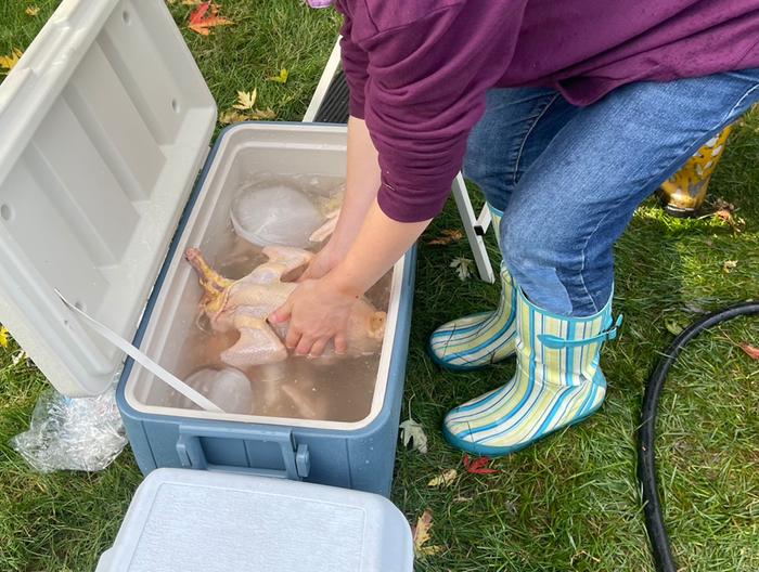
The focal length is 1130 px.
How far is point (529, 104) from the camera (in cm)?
190.9
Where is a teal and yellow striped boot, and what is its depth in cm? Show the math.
Pixel: (537, 382)
Edge pixels: (470, 452), (610, 309)
Apparent size = √((610 − 470)² + (452 − 309)²) = 200 px
Actual size ≈ 37.4 cm
Depth = focal length × actual size / apparent size = 1130 × 37.4 / 200 = 211.3 cm
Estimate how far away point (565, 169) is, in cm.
174.0
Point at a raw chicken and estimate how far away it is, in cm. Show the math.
Pixel: (264, 300)
Edge pixels: (203, 294), (383, 335)
Apparent size = √((383 − 203)² + (335 − 294)²) = 185 px
Actual size ≈ 34.0 cm
Depth = focal length × actual size / apparent size = 1130 × 34.0 / 185 = 207.7 cm
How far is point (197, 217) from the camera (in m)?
2.13
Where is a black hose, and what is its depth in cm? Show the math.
Pixel: (651, 431)
Edge pixels: (657, 568), (705, 316)
Apparent size = √((705 − 657)² + (568 − 316)²) = 257 px
Actual size ≈ 47.7 cm
Depth = focal length × actual size / apparent size = 1130 × 47.7 / 257 = 209.7 cm
